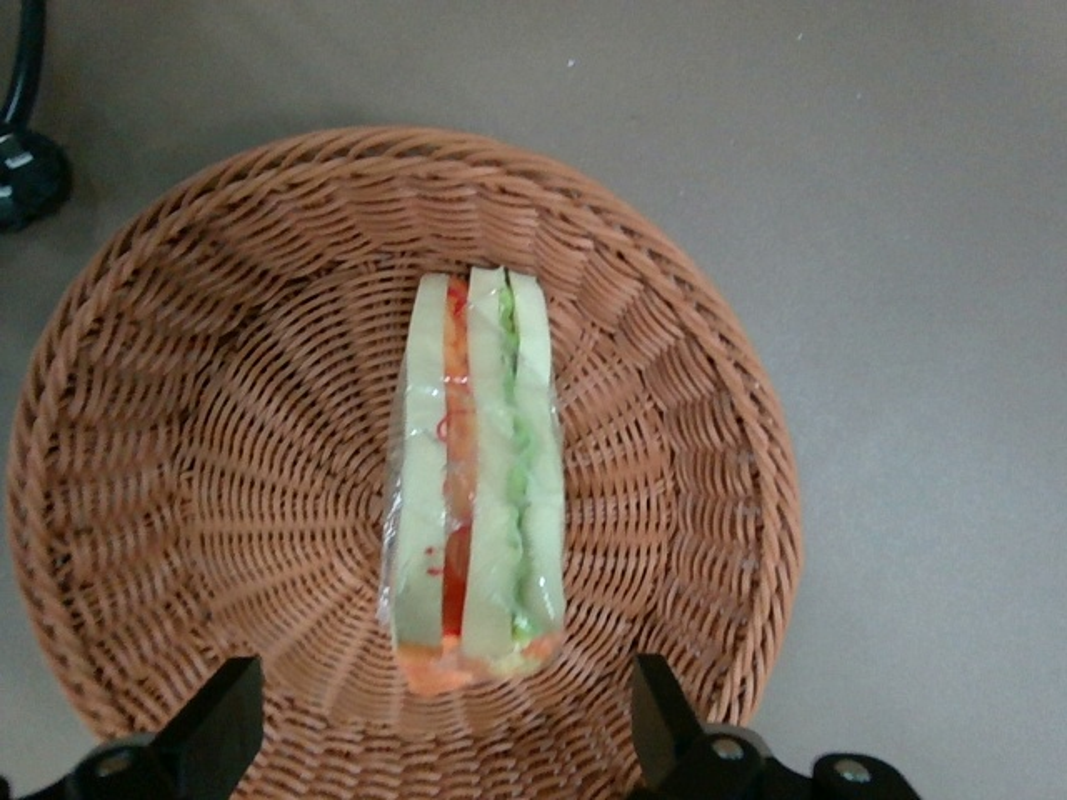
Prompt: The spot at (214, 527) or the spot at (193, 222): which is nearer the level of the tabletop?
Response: The spot at (214, 527)

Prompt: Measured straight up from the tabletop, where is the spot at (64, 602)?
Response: 6.1 centimeters

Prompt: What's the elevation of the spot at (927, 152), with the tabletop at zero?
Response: 0.0 centimeters

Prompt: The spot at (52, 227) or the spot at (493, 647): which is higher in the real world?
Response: The spot at (493, 647)

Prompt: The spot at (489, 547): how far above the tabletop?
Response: 8.0 centimeters

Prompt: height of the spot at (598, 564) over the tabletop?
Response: 2.1 centimeters

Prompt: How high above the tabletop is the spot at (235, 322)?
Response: 2.3 centimeters

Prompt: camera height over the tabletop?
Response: 28.1 centimeters

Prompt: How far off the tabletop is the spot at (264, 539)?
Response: 2.3 centimeters

